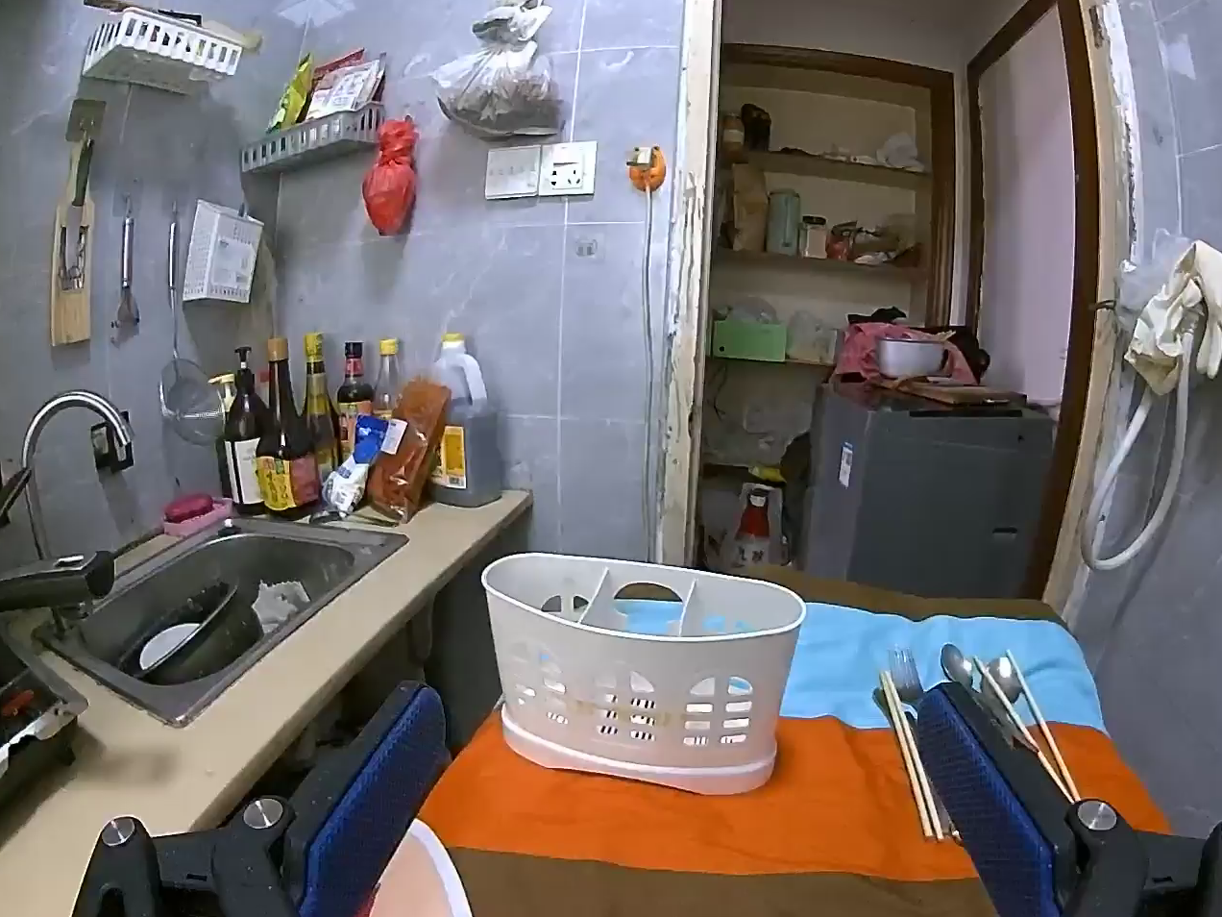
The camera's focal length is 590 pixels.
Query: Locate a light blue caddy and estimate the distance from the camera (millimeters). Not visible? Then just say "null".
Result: null
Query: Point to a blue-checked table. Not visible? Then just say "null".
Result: null
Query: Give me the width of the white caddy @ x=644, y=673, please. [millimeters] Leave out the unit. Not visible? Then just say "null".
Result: 175
